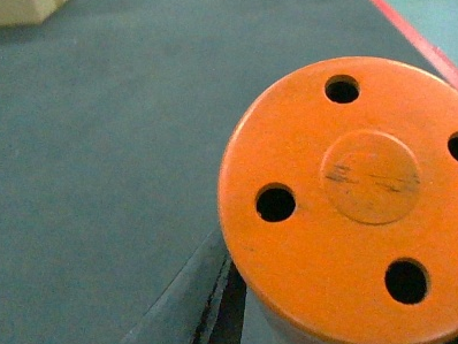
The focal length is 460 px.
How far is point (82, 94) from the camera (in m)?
0.738
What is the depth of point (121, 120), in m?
0.664
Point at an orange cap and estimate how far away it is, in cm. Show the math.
Position in the image: (373, 201)
Edge pixels: (303, 67), (440, 342)
Span in pixels = sqrt((440 - 303)**2 + (342 - 67)**2) = 307 px
Real span ~ 4.3 cm
Depth = focal length * real span / span in pixels = 460 * 4.3 / 307 = 6.4 cm
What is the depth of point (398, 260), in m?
0.063
